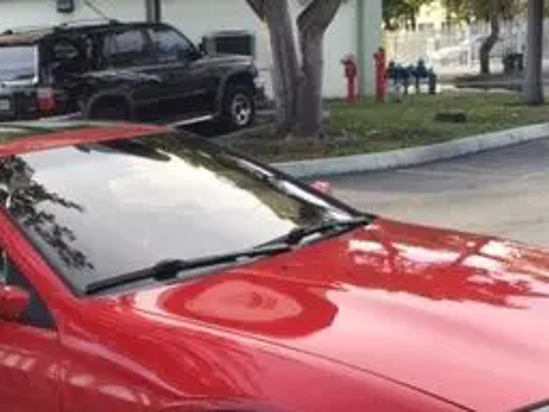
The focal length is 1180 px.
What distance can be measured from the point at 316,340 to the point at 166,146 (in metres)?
1.62

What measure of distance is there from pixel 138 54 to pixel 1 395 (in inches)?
498

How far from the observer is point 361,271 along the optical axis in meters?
3.70

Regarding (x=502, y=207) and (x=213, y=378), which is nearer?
(x=213, y=378)

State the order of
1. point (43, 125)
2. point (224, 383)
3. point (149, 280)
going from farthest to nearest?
point (43, 125), point (149, 280), point (224, 383)

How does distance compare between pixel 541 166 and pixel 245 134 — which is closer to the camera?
pixel 541 166

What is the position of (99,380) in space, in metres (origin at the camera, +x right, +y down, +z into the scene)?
(-0.47, 0.47, 3.17)

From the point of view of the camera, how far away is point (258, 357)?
3.00 m

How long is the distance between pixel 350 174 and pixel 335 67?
36.7 feet

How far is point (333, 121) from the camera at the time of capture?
18.3m

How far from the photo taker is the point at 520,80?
35065mm

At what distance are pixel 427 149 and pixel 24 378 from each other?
11770 mm

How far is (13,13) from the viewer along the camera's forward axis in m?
24.9

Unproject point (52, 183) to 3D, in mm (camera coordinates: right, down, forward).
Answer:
(-734, -77, 3883)

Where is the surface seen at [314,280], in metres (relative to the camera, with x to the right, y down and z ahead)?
(0.12, 0.22, 3.57)

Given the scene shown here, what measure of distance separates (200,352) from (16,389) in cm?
63

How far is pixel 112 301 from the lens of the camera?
3353 mm

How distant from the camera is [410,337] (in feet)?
10.2

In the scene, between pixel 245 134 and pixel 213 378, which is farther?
pixel 245 134

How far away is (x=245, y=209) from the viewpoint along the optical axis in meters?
4.17

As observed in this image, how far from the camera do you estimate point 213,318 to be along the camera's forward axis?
3215mm

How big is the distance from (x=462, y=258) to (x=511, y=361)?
0.97 metres

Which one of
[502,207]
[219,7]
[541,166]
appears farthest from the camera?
[219,7]
